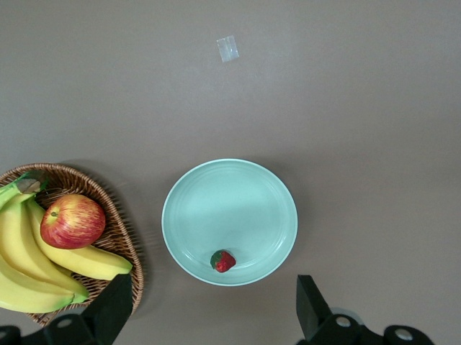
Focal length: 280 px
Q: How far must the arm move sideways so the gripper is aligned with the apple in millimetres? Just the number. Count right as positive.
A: -193
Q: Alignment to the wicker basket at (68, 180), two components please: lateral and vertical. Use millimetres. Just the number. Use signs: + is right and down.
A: (-225, -35)
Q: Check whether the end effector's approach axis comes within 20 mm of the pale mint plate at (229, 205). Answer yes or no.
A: Yes
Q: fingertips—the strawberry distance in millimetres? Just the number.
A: 256
